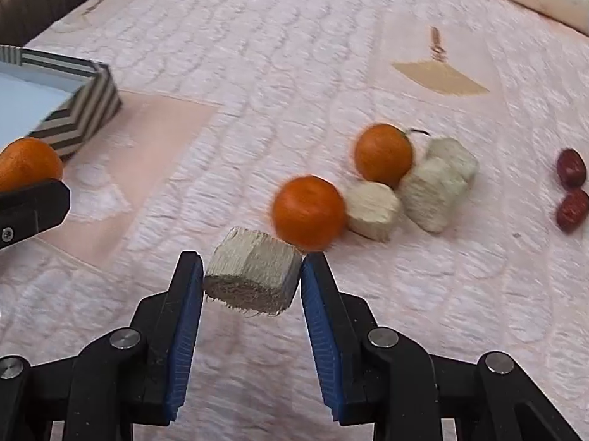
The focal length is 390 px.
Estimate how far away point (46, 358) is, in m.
0.149
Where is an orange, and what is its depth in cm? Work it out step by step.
Position in the image: (310, 211)
Endpoints: (275, 196), (342, 229)
Size in the image = √((342 − 275)² + (229 − 196)²) = 75 px
Actual size ≈ 3.3 cm
Depth = focal length × actual size ÷ size in the image = 390 × 3.3 ÷ 75 = 17.2 cm
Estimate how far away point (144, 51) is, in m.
0.324
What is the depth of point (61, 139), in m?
0.227
